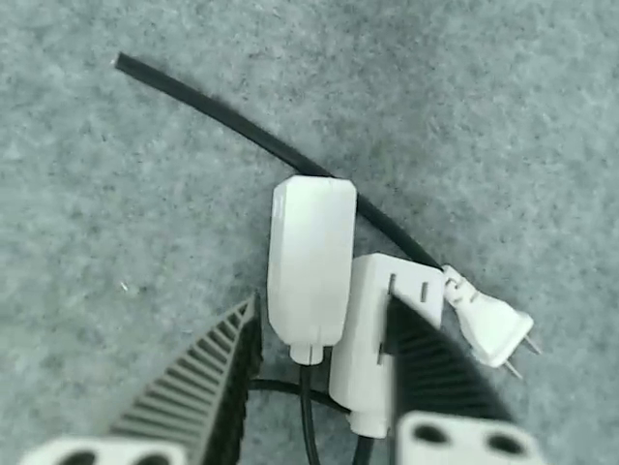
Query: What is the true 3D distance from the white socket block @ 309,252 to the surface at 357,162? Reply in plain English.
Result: It's about 4.9 centimetres.
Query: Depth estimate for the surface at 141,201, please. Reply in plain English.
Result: Roughly 14.1 centimetres from the viewpoint.
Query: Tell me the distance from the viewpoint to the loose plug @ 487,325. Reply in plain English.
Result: 16.3 centimetres, roughly.
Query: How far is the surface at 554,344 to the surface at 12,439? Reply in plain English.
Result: My estimate is 20.2 centimetres.
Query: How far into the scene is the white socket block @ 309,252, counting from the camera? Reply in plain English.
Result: Depth: 12.8 centimetres.
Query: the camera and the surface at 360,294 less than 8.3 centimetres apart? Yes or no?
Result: no
